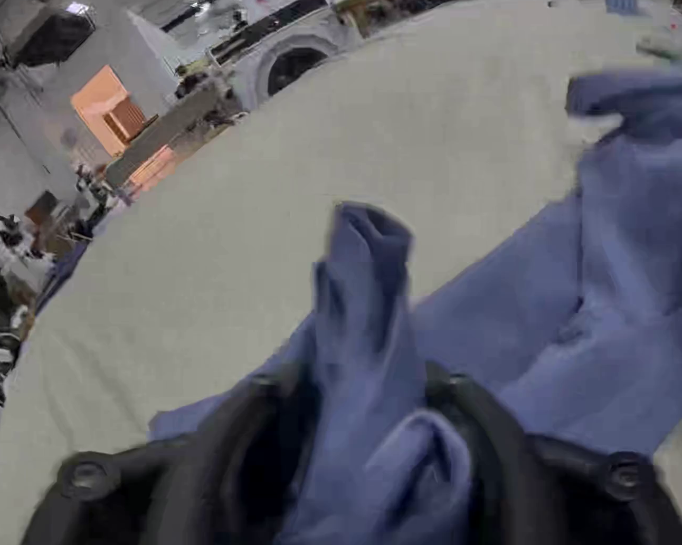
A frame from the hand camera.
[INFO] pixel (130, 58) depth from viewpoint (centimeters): 374.6
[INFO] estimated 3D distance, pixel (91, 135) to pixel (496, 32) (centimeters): 693.0
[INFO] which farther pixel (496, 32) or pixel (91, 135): pixel (91, 135)
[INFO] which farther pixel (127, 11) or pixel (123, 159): pixel (127, 11)
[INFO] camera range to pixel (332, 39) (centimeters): 110.5
